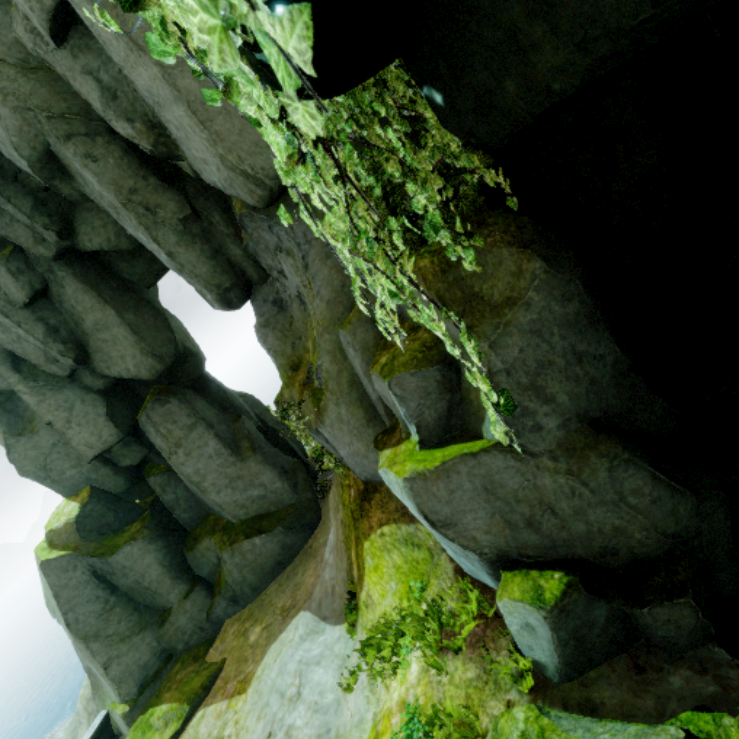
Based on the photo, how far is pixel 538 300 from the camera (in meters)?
4.81

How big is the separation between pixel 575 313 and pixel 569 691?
13.7 ft

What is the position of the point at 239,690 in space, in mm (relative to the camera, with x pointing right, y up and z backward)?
(-3168, -7822, -11224)

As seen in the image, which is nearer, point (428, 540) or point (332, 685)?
point (428, 540)

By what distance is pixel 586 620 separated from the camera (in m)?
5.08

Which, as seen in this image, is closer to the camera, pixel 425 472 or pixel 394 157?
pixel 394 157

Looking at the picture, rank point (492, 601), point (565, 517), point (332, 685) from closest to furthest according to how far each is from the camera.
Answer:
1. point (565, 517)
2. point (492, 601)
3. point (332, 685)

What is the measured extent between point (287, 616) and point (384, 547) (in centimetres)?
560

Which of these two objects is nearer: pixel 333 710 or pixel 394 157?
pixel 394 157

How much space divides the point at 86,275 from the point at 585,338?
13.6 metres

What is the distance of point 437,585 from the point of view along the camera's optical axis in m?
7.31

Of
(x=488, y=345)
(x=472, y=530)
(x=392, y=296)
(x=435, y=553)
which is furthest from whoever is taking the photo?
(x=435, y=553)

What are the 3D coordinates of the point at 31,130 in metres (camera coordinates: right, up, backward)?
(-6.36, 4.50, -8.78)

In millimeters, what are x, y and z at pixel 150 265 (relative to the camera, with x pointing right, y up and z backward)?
(-6370, 3021, -13558)

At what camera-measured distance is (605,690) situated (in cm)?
501

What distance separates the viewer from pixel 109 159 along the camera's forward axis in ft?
29.7

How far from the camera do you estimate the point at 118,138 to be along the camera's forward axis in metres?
8.99

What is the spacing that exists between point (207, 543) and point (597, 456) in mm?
14016

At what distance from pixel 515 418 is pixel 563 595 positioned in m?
1.96

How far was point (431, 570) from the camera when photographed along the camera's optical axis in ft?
24.9

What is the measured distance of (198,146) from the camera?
7.49 m

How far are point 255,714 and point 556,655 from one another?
26.5 feet

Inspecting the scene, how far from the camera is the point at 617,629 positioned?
521 cm
